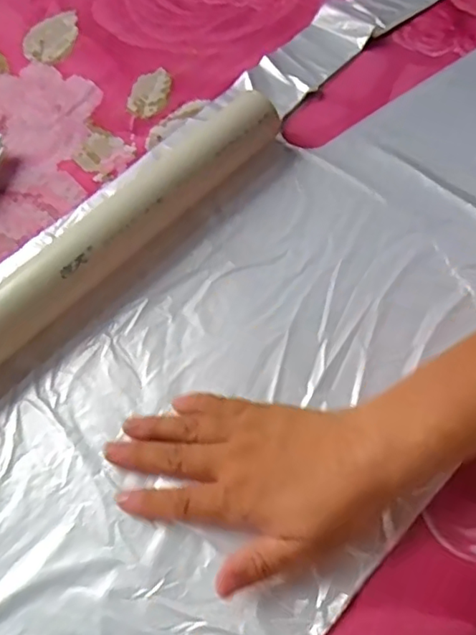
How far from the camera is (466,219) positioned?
0.396 metres

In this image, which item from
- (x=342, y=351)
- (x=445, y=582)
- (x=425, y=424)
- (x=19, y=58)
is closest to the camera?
(x=425, y=424)

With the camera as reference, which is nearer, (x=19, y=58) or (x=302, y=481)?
(x=302, y=481)

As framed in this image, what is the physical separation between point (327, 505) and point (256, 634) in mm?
81

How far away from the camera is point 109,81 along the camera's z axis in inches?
18.25

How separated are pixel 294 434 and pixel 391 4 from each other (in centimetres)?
39.0

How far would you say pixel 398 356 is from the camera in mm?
360

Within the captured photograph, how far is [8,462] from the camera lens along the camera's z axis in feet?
1.110

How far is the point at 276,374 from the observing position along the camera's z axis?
1.177 feet

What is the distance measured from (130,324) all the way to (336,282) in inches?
5.52

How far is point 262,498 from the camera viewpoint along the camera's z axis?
0.296 metres

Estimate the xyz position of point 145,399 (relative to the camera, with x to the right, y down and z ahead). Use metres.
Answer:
(-0.058, 0.051, 0.353)

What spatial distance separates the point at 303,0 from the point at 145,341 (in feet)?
1.126

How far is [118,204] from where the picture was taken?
0.364 metres

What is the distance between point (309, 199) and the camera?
40.6 cm

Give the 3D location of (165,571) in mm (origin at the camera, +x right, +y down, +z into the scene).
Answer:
(-40, 140, 316)

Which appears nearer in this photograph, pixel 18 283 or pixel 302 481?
pixel 302 481

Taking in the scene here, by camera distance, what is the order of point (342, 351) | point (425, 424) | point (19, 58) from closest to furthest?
point (425, 424), point (342, 351), point (19, 58)

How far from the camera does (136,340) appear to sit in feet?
1.211

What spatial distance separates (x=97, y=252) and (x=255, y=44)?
24.3 centimetres

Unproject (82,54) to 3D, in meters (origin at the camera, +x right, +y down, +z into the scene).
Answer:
(-0.131, -0.223, 0.473)

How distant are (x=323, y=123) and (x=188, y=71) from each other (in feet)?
0.400

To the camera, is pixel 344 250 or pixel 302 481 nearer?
pixel 302 481
